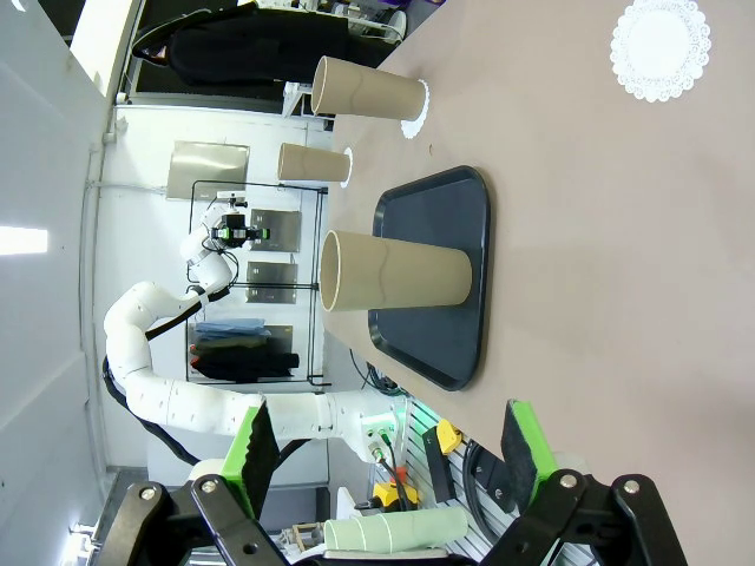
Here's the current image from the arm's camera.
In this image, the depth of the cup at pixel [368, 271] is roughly 422 mm.
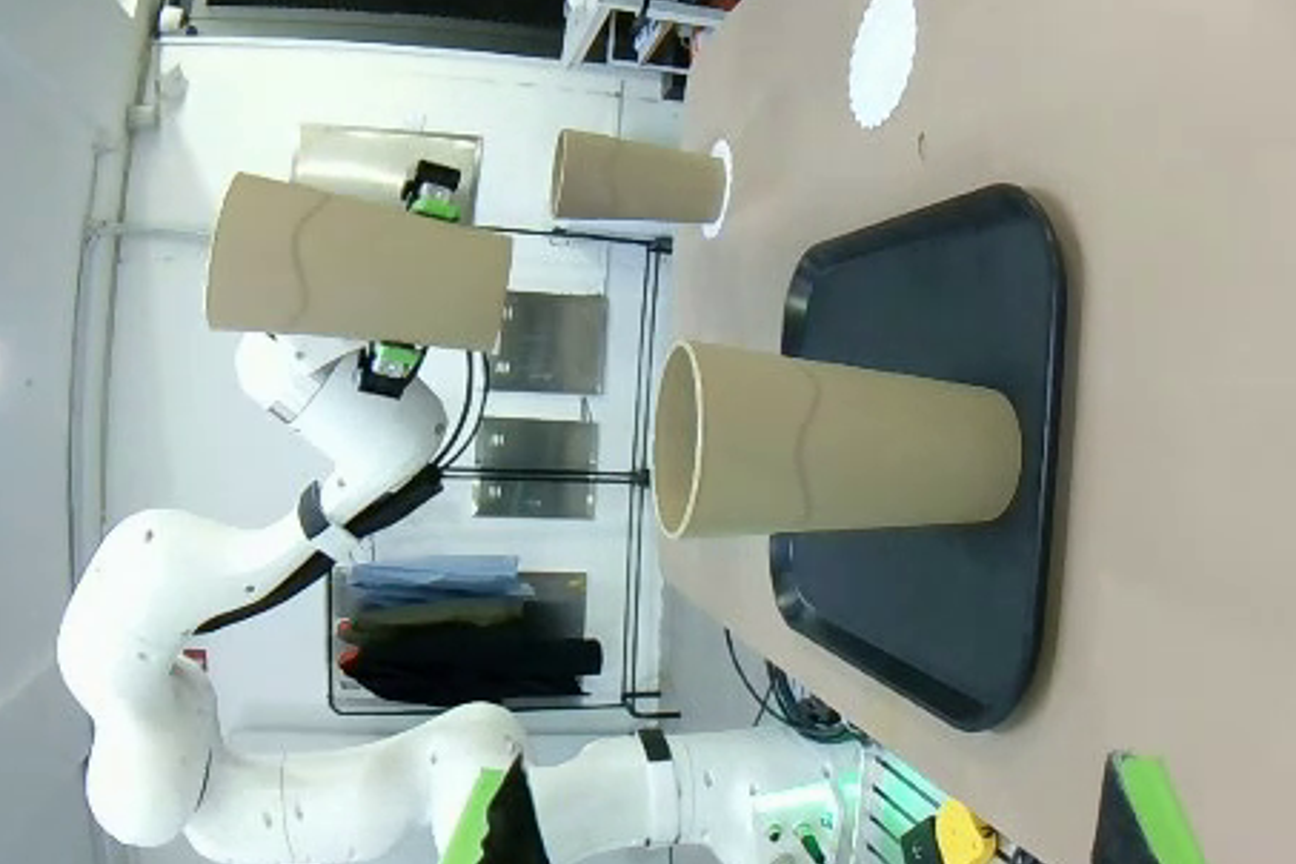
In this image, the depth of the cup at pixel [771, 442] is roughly 421 mm.
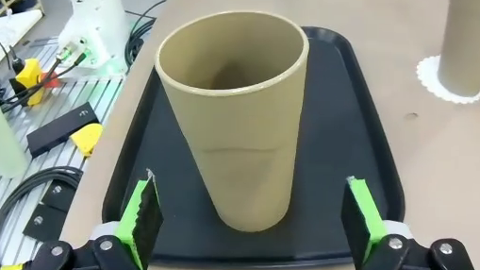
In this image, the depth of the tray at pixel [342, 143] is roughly 329 mm.
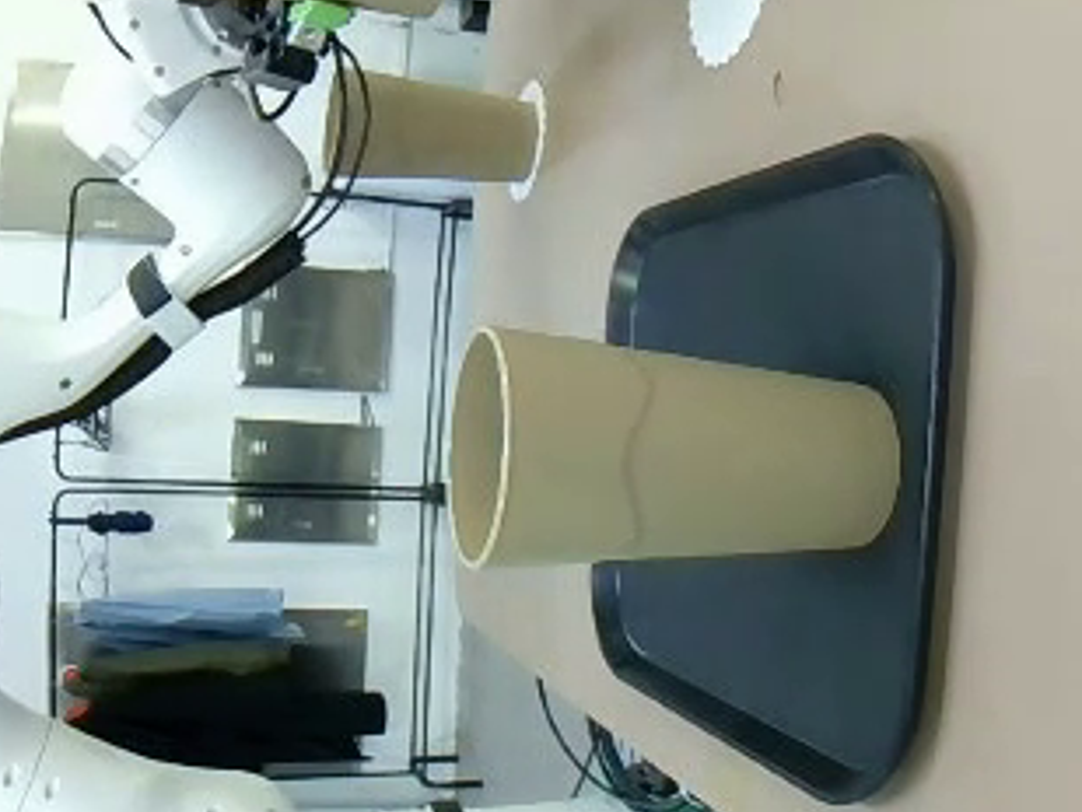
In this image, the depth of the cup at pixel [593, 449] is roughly 421 mm.
